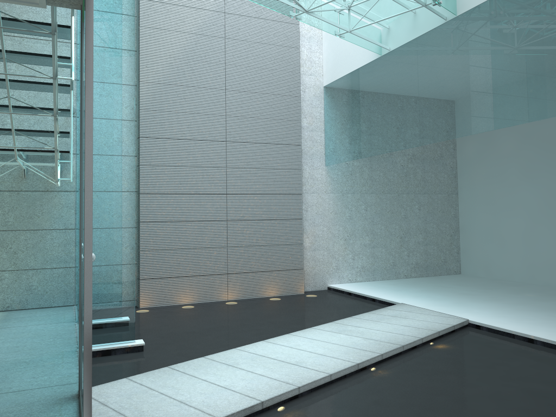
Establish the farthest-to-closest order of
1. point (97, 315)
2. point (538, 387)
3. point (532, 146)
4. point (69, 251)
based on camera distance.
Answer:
point (532, 146) > point (69, 251) > point (97, 315) > point (538, 387)

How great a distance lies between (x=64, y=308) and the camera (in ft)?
16.3

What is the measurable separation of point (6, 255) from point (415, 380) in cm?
413

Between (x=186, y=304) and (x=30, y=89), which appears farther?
(x=186, y=304)

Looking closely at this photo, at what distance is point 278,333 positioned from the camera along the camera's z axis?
13.1ft

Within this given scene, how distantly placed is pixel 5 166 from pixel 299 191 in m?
3.27

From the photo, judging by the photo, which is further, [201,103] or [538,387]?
[201,103]

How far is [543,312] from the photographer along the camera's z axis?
14.3ft

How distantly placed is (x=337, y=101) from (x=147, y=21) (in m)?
2.46

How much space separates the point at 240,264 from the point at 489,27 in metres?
3.54

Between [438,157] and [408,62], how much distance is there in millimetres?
2699

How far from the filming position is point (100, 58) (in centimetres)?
354

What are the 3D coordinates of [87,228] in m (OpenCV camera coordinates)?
(-0.70, 0.13, 1.76)

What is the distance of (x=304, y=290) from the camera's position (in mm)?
6201

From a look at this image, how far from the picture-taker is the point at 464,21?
13.7 ft

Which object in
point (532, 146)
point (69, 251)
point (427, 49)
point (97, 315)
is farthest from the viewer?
point (532, 146)

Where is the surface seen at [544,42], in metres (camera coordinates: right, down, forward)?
(1.92, -1.08, 3.47)

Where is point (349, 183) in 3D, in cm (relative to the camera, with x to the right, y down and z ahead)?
(97, -12, 656)

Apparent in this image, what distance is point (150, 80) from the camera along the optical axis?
5.37m

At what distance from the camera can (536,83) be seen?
11.6 feet

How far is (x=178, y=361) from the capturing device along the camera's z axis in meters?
3.23

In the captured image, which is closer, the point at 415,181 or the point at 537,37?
the point at 537,37

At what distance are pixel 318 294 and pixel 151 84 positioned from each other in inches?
125
